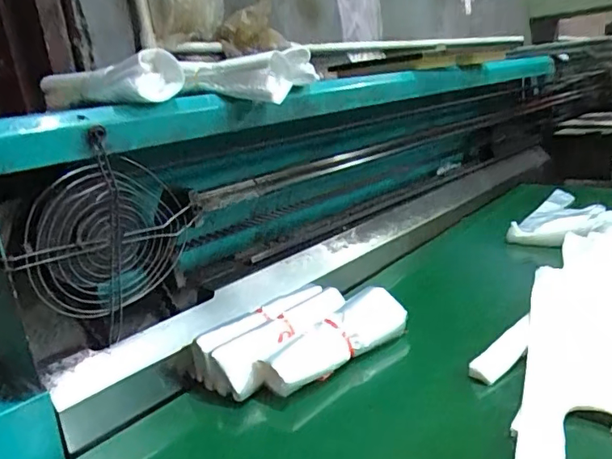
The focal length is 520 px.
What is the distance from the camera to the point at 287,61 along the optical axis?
642 mm

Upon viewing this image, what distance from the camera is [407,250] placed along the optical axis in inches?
37.00

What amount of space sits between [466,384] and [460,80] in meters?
0.63

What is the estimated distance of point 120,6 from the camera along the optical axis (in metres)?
1.40

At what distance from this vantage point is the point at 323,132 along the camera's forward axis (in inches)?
31.98

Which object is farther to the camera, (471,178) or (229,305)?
(471,178)

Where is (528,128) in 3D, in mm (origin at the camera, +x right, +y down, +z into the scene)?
(588, -268, 1356)

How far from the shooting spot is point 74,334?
2.113 ft

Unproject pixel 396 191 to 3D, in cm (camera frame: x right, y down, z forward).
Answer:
(17.9, -7.6, 102.4)

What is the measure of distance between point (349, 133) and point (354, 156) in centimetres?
8.4

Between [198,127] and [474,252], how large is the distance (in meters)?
0.61

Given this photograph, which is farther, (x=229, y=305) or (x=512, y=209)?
(x=512, y=209)

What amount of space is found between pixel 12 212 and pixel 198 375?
0.28 metres

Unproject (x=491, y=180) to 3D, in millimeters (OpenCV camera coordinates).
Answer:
(428, -112, 1183)

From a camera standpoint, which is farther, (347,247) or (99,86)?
(347,247)

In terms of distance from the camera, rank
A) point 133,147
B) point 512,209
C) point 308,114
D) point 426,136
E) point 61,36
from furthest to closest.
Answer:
1. point 61,36
2. point 512,209
3. point 426,136
4. point 308,114
5. point 133,147

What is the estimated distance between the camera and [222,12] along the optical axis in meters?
1.58

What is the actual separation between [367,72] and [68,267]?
55.7 cm

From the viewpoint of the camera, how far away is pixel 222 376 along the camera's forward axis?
598 mm

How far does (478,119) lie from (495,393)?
703 mm

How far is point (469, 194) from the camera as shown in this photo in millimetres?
1113

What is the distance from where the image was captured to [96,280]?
0.54 m

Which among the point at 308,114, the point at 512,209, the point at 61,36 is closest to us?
the point at 308,114
